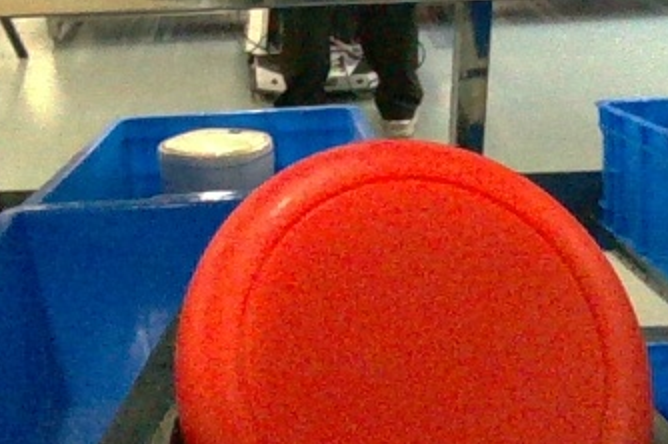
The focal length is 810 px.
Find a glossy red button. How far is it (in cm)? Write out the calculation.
Location: (415, 377)
Edges: (175, 354), (647, 354)
Apparent size = 647 - 175 = 472 px
Actual size ≈ 3.8 cm
Depth = focal length * actual size / apparent size = 810 * 3.8 / 472 = 6.5 cm
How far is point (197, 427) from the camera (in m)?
0.062
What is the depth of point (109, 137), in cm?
98.0
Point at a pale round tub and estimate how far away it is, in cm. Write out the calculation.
Location: (219, 155)
Edges: (159, 162), (275, 162)
Apparent size = 275 - 159 = 116 px
Actual size ≈ 13.9 cm
Depth = focal length * actual size / apparent size = 810 * 13.9 / 116 = 97.1 cm
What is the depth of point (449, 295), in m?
0.064
